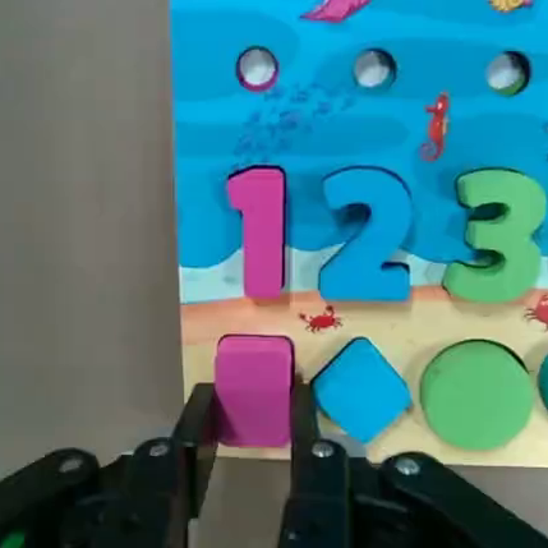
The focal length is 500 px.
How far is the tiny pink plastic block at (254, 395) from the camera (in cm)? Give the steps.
Actual size ≈ 3.4 cm
Opposite edges: (254, 336), (254, 446)
Size in pixels = 446 − 336 = 110 px
Distance = focal length × actual size ÷ size in pixels = 500 × 3.4 ÷ 110 = 15.5 cm
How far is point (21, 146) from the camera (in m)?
0.15
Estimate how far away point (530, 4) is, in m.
0.13
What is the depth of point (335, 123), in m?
0.14
